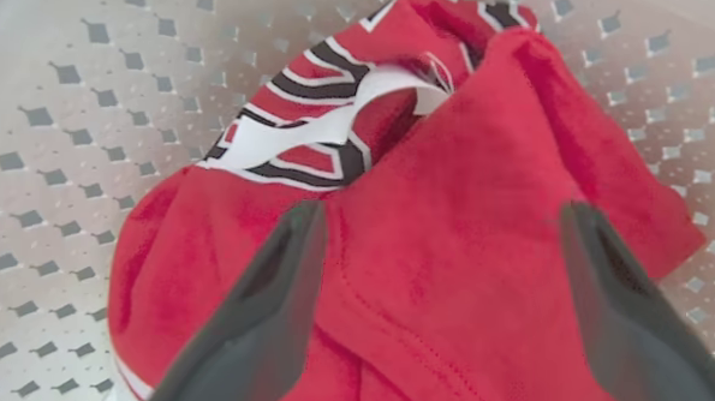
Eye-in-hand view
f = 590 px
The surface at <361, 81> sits 15.9 cm from the camera.
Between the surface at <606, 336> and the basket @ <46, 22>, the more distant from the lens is the basket @ <46, 22>.
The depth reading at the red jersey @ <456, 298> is 15.9 cm.
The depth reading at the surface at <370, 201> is 16.4 cm.
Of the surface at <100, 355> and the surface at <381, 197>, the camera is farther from the surface at <100, 355>.
